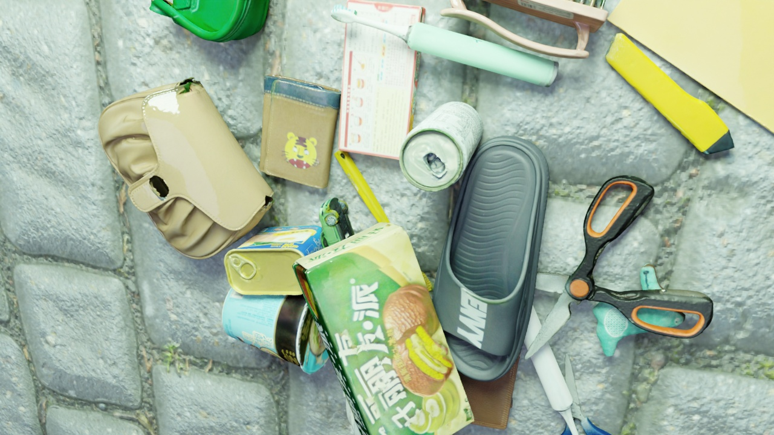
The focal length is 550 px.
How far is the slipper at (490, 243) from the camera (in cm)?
57.4
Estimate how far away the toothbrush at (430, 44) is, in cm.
53.2
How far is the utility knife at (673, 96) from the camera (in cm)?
52.2
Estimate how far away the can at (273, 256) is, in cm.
65.5
